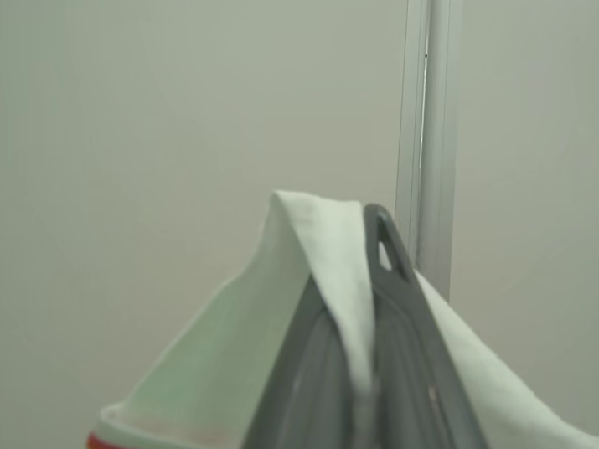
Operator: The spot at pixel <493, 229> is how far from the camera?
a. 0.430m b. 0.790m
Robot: a.
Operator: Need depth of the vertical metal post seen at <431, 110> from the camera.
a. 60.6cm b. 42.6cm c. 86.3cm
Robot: b.
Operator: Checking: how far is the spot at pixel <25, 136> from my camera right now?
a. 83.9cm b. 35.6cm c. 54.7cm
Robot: b.
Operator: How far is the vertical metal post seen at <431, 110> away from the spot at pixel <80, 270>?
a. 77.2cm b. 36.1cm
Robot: b.
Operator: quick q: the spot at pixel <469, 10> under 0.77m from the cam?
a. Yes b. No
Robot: a.
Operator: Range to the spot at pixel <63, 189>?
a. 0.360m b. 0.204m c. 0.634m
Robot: a.
